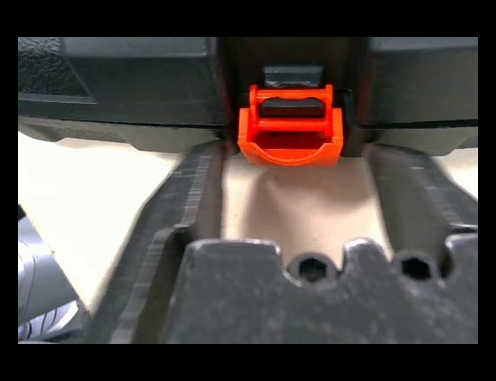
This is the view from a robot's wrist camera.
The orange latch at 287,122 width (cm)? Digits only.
2.7
